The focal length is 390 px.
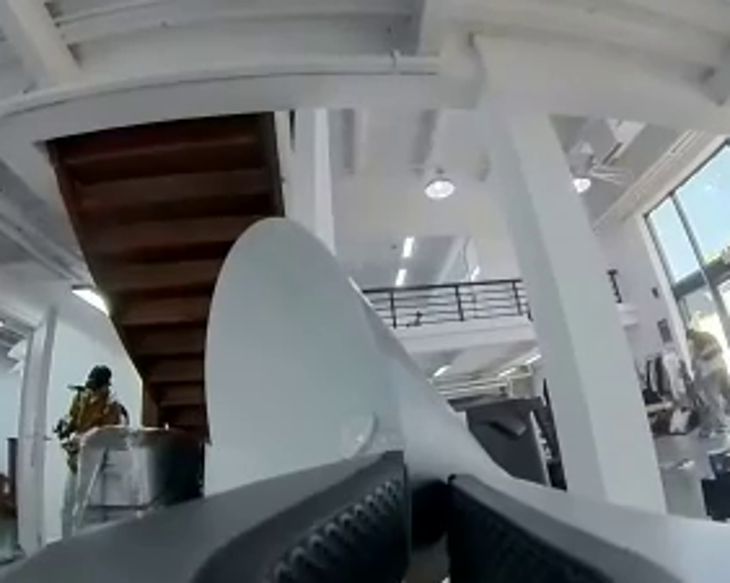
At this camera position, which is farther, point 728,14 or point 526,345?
point 526,345

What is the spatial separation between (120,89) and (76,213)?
37.32 inches

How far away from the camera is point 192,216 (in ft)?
7.402

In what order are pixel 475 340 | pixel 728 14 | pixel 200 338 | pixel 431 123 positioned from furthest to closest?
pixel 475 340
pixel 431 123
pixel 200 338
pixel 728 14

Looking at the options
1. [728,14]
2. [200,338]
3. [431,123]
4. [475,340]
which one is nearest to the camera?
[728,14]

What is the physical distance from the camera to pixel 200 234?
7.321 ft

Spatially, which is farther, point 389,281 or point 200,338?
point 389,281

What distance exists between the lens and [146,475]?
188.3 centimetres

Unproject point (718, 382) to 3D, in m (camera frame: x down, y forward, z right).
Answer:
(1.497, 4.523, 5.391)

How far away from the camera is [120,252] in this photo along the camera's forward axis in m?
2.249

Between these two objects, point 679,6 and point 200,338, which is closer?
point 679,6

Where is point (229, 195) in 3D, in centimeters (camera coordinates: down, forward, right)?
(-52.1, 209.8, -75.7)

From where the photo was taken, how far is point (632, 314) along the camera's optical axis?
7133 mm

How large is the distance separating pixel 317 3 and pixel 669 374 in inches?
319.90

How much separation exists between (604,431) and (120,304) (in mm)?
2807

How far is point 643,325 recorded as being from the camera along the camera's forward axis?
687.1cm

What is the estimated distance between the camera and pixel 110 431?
1945 mm

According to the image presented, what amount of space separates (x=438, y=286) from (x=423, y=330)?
957mm

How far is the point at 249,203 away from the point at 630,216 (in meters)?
8.261

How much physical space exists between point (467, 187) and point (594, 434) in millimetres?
6980

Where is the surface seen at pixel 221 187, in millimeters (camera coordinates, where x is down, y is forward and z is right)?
(-561, 2079, -798)

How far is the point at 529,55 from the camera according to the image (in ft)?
5.167

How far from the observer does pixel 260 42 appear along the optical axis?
150.2 cm
